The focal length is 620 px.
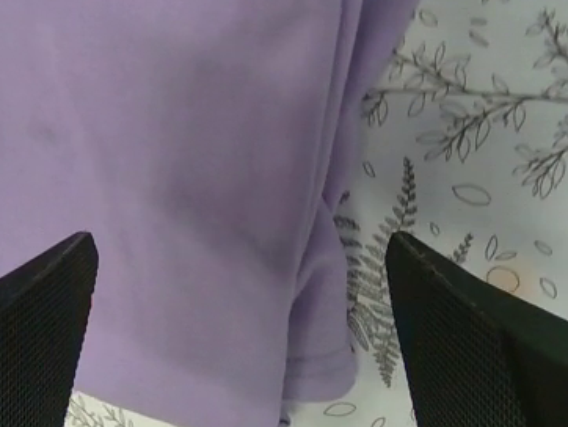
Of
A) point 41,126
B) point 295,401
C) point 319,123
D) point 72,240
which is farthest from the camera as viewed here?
point 295,401

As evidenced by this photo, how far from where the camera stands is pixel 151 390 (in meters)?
0.209

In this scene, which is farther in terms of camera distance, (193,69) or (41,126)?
(41,126)

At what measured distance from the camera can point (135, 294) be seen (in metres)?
0.198

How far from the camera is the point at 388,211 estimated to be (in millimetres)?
187

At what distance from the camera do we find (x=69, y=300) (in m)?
0.126

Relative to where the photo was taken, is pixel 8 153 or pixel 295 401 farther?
pixel 295 401

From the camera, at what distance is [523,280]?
180 mm

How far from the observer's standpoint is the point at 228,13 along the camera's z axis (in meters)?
0.155

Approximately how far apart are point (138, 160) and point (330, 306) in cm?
7.4

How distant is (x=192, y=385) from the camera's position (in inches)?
8.01

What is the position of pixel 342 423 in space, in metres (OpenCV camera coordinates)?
(0.020, 0.073, 0.222)

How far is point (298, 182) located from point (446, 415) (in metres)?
0.076

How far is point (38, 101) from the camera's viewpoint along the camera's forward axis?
0.185 m

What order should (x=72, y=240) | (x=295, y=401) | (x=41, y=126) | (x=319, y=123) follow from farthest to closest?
1. (x=295, y=401)
2. (x=41, y=126)
3. (x=319, y=123)
4. (x=72, y=240)

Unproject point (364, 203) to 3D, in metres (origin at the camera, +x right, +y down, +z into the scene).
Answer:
(0.024, -0.003, 0.188)

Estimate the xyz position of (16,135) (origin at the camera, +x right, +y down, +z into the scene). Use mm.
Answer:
(-87, -25, 193)

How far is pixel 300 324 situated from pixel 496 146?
7.9cm

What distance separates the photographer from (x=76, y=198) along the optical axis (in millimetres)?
194

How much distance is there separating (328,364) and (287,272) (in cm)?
4.5

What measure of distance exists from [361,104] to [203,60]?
1.85 inches

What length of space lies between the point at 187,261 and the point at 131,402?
0.062m
